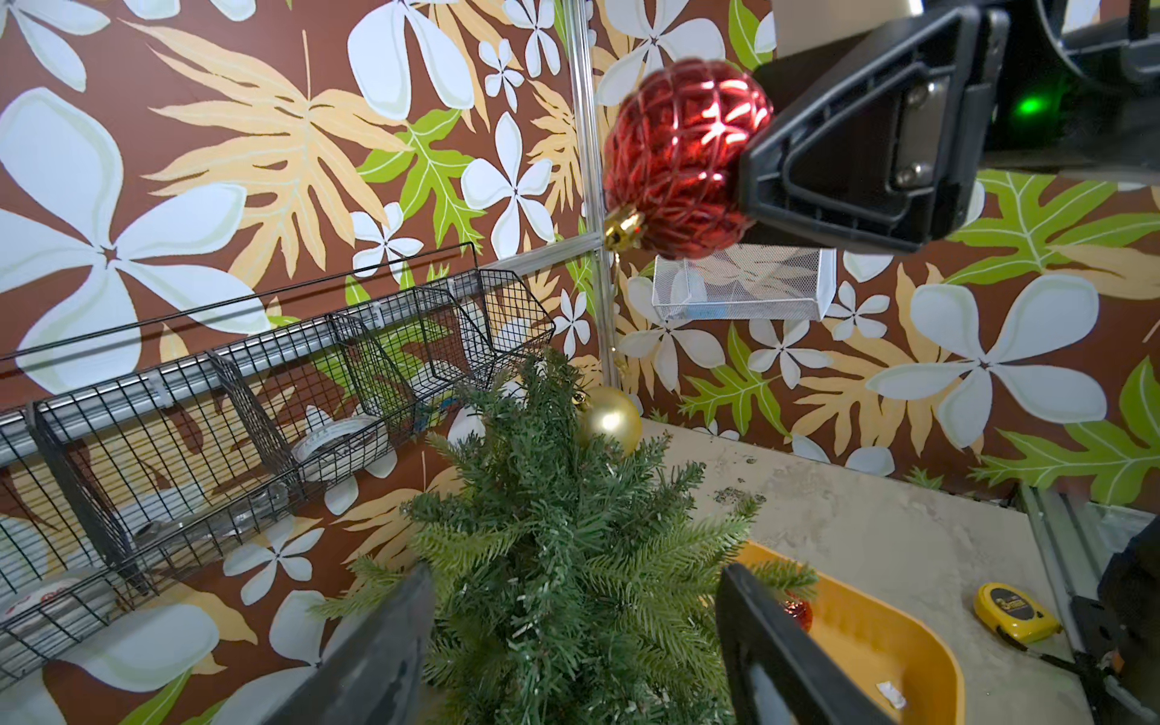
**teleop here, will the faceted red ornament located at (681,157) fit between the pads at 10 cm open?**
Yep.

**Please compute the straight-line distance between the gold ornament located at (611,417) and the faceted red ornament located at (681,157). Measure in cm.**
20.1 cm.

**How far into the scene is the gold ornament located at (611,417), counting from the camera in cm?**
29.0 cm.

